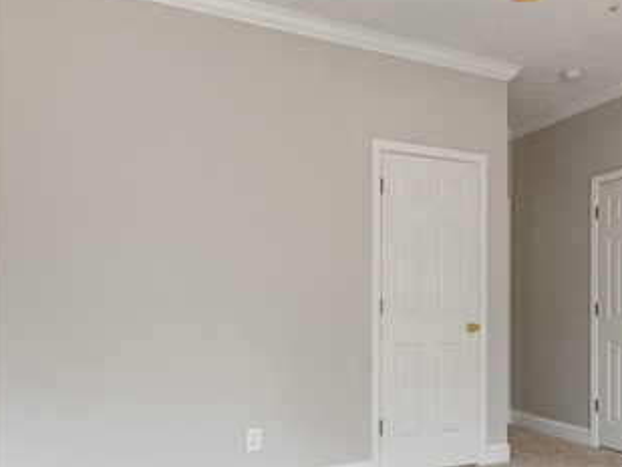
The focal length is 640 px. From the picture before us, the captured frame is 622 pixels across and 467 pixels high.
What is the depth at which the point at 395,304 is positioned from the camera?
398 cm

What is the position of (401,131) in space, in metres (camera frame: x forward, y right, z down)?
(4.11, 0.59, -0.63)

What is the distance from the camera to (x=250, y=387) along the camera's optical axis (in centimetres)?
358

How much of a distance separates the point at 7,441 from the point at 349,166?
2.25m

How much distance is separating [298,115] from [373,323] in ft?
4.23

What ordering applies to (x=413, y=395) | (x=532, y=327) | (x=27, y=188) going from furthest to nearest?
(x=532, y=327) > (x=413, y=395) > (x=27, y=188)

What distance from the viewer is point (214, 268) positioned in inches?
141

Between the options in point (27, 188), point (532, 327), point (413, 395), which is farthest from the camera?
point (532, 327)

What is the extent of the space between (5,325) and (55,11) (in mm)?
1511

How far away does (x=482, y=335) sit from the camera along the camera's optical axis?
13.7 feet

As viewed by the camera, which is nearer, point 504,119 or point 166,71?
point 166,71

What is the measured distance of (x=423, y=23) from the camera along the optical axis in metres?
3.82

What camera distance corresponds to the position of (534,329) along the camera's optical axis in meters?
5.21

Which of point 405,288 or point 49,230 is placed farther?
point 405,288

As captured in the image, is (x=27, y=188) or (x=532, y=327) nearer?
(x=27, y=188)

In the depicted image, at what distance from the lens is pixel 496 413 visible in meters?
4.15

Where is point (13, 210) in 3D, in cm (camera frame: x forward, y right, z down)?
(328, -133, -9)

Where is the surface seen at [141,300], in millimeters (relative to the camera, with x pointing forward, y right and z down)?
(3432, -827, 353)

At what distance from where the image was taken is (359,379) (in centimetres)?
382

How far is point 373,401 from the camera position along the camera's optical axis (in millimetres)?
3840

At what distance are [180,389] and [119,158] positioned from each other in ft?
3.95

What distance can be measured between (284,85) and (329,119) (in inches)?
12.2

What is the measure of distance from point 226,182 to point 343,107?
2.83 ft
